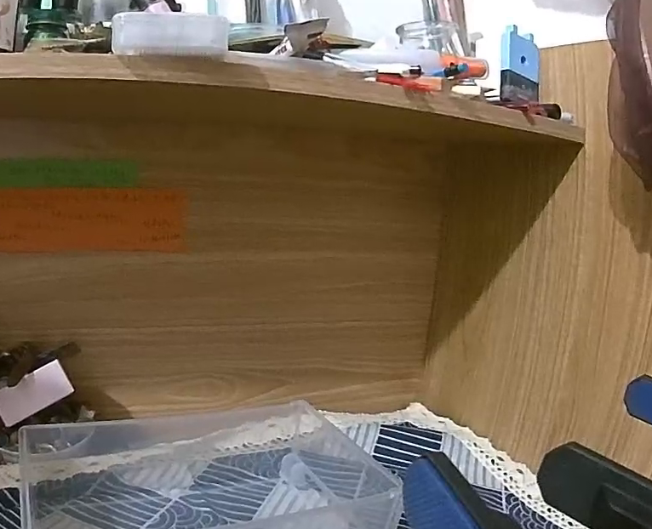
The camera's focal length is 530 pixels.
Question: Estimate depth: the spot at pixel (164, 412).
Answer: 52.4 centimetres.

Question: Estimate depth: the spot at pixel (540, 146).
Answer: 49.1 centimetres.

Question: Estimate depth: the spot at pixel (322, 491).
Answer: 43.3 centimetres.

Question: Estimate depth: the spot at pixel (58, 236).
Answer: 44.5 centimetres.

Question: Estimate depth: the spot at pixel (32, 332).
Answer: 44.5 centimetres.

